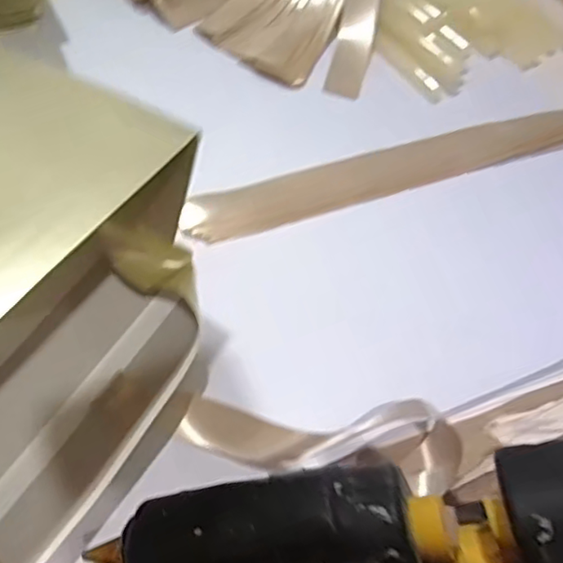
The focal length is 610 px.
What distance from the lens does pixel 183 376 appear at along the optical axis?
1.037 feet

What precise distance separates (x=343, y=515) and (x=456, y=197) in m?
0.265

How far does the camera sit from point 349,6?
1.636 ft

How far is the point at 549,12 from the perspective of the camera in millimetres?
562

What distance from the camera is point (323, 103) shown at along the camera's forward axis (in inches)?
18.80

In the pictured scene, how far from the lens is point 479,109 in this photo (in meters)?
0.489

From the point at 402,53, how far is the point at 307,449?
0.321 m

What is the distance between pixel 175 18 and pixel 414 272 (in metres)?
0.272

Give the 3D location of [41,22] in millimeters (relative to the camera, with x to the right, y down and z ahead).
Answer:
(-195, -209, 463)

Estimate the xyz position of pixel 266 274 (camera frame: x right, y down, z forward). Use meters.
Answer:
(-0.013, -0.004, 0.390)

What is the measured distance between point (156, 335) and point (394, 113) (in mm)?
263

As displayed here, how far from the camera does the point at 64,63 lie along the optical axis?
44.6 centimetres

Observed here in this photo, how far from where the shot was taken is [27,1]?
44.2 centimetres

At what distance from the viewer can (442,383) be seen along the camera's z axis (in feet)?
1.238

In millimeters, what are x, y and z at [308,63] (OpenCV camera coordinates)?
(15, -164, 473)

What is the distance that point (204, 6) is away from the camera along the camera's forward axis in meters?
0.481
